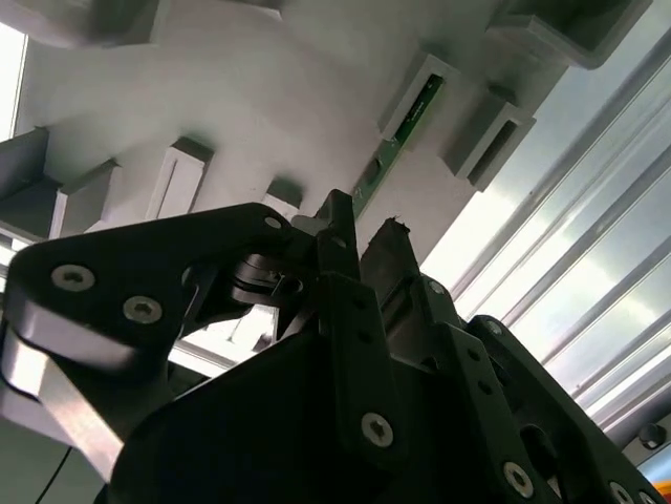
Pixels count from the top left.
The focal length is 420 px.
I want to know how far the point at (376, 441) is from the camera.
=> approx. 0.061 meters
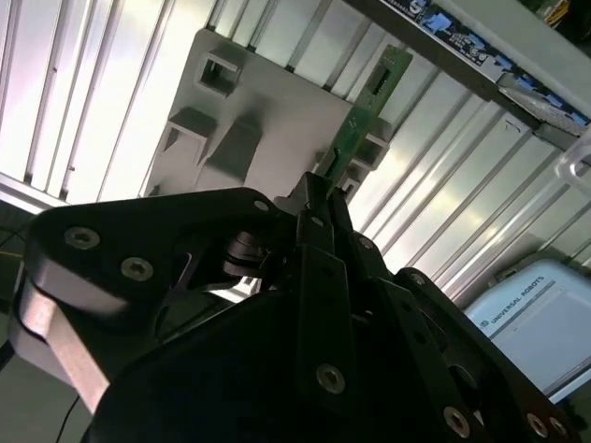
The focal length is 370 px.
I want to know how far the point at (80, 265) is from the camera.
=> approx. 0.066 meters
